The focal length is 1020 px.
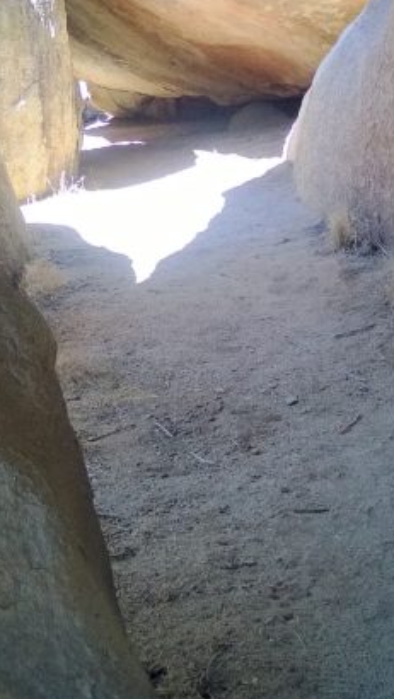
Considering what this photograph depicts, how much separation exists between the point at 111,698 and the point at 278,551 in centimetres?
103

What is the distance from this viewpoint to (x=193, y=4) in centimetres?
816

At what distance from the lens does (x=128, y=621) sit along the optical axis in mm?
2230

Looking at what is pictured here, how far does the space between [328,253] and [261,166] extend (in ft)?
9.86

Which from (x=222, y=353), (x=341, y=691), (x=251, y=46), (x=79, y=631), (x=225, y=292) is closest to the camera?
(x=79, y=631)

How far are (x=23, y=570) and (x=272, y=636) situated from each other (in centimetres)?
79

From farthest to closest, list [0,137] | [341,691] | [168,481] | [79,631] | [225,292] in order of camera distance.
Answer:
1. [0,137]
2. [225,292]
3. [168,481]
4. [341,691]
5. [79,631]

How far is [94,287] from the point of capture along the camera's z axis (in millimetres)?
4881

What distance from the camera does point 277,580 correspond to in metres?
2.32

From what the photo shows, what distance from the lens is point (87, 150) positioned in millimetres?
10140

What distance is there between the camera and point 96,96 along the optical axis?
1190 centimetres

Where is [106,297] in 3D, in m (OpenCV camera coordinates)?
(-0.42, -0.25, 4.71)

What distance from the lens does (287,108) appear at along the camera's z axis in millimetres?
10169

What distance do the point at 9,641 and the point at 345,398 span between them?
201 cm

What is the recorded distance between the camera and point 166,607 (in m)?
2.26

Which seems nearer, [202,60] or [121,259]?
[121,259]

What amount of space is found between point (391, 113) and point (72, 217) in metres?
2.77

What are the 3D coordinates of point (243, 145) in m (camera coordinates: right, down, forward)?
(0.41, -1.82, 8.95)

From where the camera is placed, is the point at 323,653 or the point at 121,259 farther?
the point at 121,259

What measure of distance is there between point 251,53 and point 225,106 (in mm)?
1757

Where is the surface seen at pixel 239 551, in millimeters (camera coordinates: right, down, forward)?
(101, 462, 2468)

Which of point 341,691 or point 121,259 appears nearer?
point 341,691

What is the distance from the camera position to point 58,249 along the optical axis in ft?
18.5
